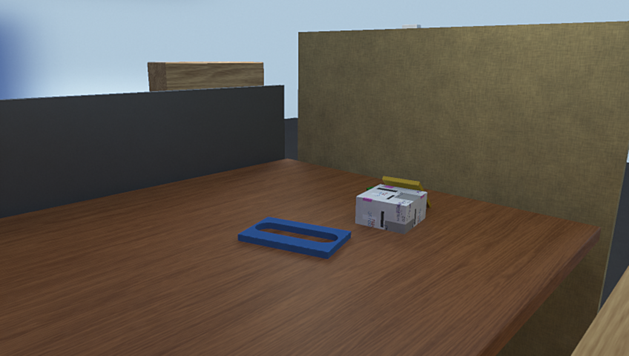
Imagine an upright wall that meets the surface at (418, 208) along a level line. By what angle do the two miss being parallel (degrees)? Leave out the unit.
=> 0
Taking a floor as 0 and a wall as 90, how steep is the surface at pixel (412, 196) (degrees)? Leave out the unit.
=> 1
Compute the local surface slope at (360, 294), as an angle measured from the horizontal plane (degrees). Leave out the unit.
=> 0
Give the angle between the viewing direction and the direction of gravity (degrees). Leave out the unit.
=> 75
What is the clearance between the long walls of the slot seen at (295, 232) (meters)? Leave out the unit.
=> 0.05
